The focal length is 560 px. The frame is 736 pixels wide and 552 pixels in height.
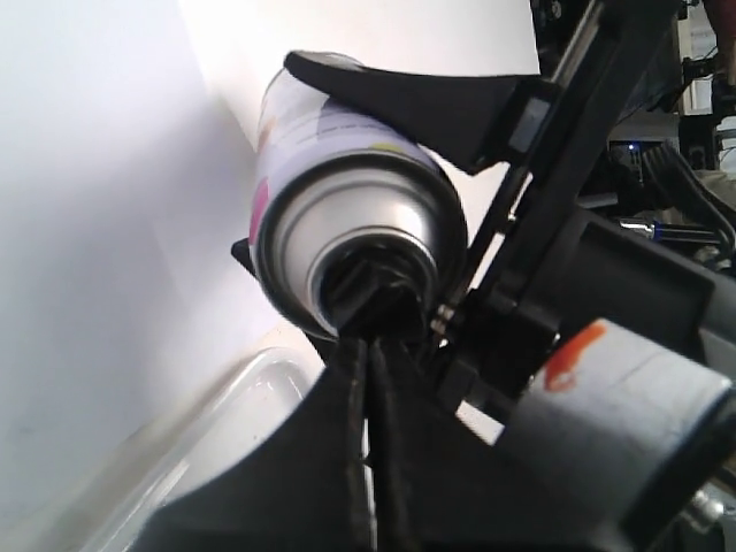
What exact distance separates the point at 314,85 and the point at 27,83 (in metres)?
0.105

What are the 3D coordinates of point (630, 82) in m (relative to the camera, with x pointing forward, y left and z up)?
(0.133, -0.061, 0.039)

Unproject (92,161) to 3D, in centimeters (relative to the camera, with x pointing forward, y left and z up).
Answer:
(21.1, 10.1, 3.3)

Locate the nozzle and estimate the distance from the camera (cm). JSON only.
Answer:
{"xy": [368, 289], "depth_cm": 11.9}

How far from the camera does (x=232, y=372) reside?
249 millimetres

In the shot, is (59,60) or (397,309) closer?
(397,309)

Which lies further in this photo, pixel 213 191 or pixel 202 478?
pixel 213 191

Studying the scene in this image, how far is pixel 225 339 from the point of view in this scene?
25.0cm

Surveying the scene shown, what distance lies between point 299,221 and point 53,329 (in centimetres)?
11.3

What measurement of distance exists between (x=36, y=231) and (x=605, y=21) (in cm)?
18.2

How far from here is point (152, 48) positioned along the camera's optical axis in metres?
0.235

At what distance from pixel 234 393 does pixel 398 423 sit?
6.73 inches

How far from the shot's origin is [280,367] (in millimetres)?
267

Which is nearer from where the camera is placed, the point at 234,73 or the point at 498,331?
the point at 498,331

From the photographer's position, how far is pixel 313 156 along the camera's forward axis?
5.20 inches

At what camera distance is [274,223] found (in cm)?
13.5

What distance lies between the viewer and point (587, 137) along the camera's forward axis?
136mm

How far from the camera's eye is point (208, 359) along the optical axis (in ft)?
0.791
